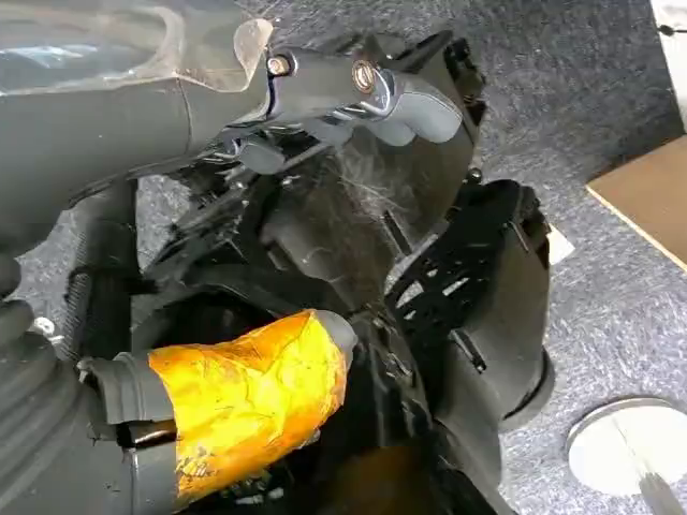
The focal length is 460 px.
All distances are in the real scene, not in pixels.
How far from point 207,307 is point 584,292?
1.039 m

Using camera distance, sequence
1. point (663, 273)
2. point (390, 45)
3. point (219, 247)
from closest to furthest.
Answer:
1. point (219, 247)
2. point (390, 45)
3. point (663, 273)

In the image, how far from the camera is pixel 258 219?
22.8cm

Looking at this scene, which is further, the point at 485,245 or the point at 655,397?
the point at 655,397

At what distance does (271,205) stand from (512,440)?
1.224 metres

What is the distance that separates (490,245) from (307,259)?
23.2cm

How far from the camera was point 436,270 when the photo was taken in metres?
0.439

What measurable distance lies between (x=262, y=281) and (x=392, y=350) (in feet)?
0.175

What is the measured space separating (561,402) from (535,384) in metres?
0.908

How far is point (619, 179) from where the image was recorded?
0.837 m

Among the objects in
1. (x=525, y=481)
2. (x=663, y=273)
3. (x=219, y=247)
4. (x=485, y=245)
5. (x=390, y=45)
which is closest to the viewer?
(x=219, y=247)

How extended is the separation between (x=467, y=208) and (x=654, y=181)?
19.19 inches

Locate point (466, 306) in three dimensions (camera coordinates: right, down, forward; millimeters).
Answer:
(100, 40, 373)

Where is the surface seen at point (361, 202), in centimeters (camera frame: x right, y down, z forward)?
(1.1, -3.4, 28.8)

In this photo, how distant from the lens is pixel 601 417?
116.9 centimetres

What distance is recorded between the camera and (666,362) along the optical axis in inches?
43.67

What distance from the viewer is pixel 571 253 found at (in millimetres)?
977

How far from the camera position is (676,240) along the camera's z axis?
0.640 metres

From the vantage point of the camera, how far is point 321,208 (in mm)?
254

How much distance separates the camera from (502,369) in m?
0.362

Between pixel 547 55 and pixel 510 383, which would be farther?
pixel 547 55

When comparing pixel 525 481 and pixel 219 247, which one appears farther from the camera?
pixel 525 481

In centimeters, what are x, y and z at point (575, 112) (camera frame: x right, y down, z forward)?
(42.1, -26.4, 83.0)
